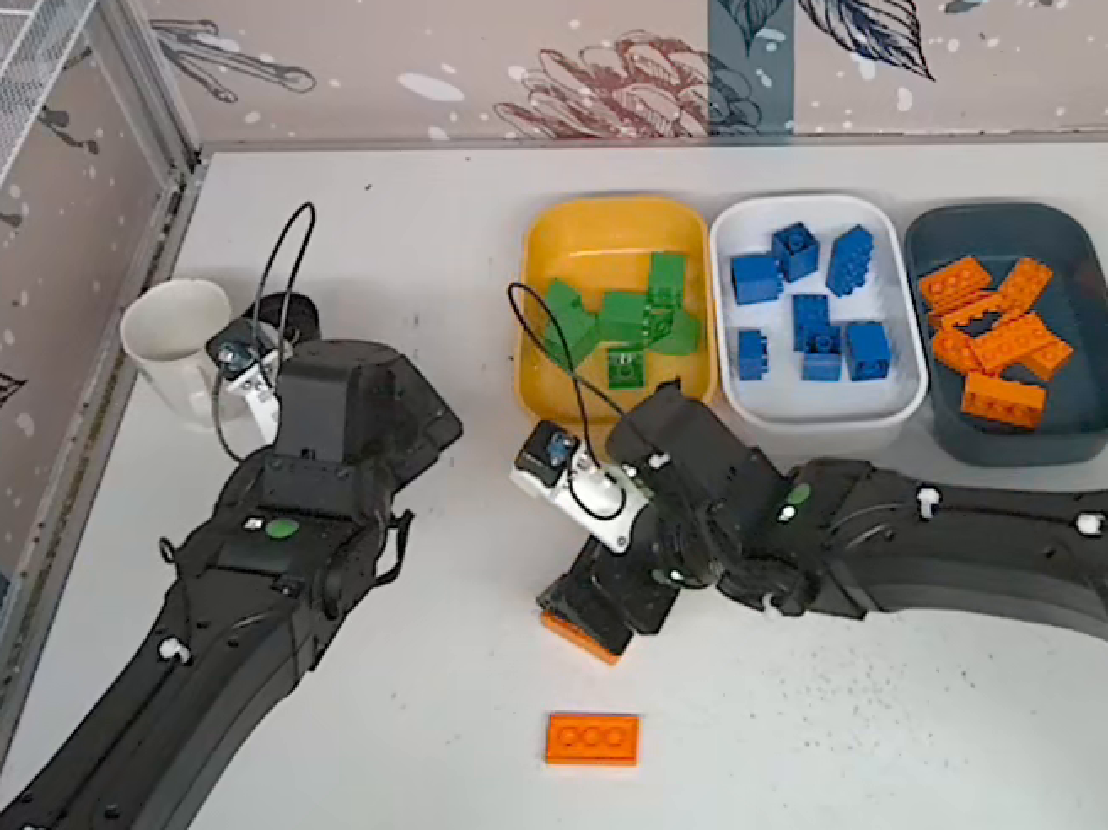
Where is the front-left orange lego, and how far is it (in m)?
(574, 736), 0.854 m
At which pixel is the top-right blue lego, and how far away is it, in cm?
(869, 348), 105.2 cm
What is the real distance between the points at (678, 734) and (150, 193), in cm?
78.7
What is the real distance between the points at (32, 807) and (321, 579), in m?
0.159
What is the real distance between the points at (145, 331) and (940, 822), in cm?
69.8
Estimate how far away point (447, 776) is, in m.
0.852
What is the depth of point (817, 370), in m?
1.022
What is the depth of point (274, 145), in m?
1.269
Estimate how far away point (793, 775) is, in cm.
84.4
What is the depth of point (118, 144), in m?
1.188
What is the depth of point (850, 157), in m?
1.268
